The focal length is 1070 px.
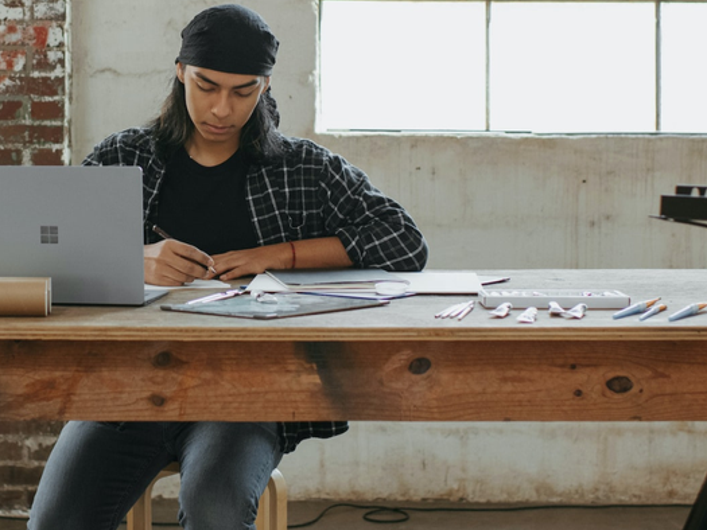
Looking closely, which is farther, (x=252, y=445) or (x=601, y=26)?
(x=601, y=26)

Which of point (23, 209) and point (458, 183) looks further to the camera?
point (458, 183)

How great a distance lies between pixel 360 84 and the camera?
304 centimetres

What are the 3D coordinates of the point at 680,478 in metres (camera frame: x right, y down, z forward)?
(0.89, 0.58, 3.11)

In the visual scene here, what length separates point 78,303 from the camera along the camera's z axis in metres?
1.53

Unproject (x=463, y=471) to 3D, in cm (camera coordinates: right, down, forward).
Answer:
(30, 57, 306)

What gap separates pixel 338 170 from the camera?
7.53ft

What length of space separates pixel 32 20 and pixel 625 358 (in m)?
1.83

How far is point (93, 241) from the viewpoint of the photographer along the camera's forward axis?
1.48m

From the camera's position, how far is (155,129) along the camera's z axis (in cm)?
221

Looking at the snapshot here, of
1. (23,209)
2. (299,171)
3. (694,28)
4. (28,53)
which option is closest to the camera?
(23,209)

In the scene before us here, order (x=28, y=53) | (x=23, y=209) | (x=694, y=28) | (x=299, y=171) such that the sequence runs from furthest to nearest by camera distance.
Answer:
(x=694, y=28)
(x=28, y=53)
(x=299, y=171)
(x=23, y=209)

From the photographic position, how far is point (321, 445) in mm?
2980

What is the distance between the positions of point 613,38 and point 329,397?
203 centimetres

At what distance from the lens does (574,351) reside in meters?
1.44

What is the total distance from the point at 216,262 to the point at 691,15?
1.81 meters

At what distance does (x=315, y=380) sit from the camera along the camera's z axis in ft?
4.61

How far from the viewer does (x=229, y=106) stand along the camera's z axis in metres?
2.04

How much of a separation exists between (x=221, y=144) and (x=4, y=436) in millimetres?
1072

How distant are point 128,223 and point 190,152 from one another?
2.57 feet

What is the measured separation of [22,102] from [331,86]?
88cm

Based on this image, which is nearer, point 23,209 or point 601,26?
point 23,209

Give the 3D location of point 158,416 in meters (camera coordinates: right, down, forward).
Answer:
(-0.26, 0.20, 1.39)
